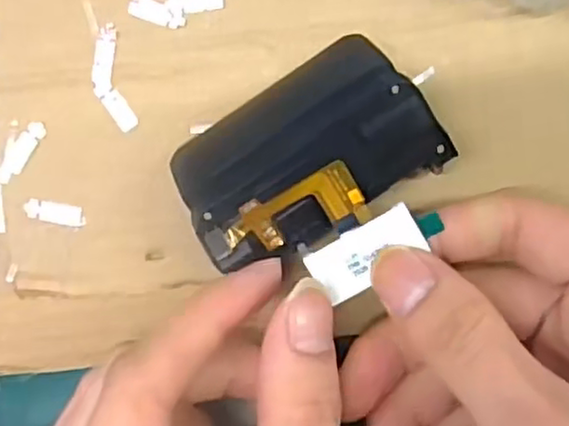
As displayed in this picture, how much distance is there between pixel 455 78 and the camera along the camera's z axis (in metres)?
0.20

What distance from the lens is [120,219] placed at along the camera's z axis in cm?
20.6

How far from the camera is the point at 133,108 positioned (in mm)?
202

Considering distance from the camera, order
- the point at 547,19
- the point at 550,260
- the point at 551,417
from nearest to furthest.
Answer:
the point at 551,417
the point at 550,260
the point at 547,19

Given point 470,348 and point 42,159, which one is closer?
point 470,348

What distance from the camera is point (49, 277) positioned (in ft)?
0.68

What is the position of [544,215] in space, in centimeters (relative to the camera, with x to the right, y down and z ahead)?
(6.7, 0.1, 17.1)

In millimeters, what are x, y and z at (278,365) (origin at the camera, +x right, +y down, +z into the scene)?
(-1, 36, 161)

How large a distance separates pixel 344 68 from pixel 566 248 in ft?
0.25

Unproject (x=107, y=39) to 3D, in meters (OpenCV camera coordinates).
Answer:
(-0.054, -0.053, 0.201)

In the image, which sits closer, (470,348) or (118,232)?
(470,348)

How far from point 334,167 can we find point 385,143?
0.052ft

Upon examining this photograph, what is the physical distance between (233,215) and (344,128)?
38 millimetres

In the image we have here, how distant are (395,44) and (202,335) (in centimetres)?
10.2

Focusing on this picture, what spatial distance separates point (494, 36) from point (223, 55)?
0.08 m

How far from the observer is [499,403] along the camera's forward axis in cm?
14.8

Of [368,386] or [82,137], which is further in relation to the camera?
[82,137]

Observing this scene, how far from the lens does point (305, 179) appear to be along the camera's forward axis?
0.587ft

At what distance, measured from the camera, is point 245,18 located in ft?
0.65

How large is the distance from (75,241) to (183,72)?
0.06m

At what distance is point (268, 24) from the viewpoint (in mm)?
198

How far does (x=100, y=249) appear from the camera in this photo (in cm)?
20.7

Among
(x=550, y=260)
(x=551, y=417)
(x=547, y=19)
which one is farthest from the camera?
(x=547, y=19)
